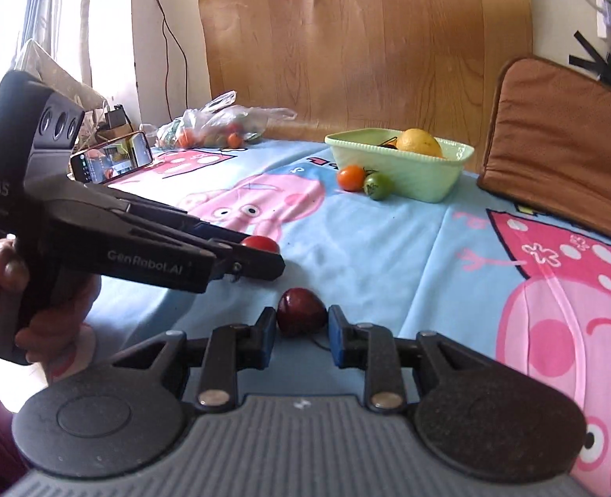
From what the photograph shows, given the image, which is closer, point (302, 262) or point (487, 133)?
point (302, 262)

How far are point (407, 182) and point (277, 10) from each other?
19.92 inches

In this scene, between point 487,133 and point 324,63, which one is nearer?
point 487,133

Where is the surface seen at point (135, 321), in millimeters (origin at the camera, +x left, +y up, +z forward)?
(111, -48, 165)

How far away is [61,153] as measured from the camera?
0.394 feet

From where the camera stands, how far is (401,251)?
218mm

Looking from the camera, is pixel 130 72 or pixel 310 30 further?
pixel 130 72

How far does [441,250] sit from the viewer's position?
21.7 cm

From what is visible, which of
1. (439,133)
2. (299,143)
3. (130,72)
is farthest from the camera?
(130,72)

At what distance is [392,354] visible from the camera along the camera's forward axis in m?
0.079

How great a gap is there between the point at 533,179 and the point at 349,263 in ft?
1.319

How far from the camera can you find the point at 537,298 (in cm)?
15.9

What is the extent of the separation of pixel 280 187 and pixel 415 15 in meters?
0.386

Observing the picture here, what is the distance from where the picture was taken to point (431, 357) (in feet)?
0.239

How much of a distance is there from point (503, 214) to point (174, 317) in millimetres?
335

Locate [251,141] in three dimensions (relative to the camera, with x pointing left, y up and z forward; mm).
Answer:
(112, 222, 573)

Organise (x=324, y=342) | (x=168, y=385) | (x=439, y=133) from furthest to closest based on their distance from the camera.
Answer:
(x=439, y=133)
(x=324, y=342)
(x=168, y=385)

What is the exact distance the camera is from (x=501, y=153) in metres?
0.397

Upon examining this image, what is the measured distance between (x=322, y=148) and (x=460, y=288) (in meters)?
0.389

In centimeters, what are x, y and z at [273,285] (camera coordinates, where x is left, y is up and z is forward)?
(2.1, -2.5, 19.1)

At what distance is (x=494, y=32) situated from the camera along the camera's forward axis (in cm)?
29.3

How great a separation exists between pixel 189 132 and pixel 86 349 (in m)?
0.507

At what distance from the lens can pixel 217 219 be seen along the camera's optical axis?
273 mm
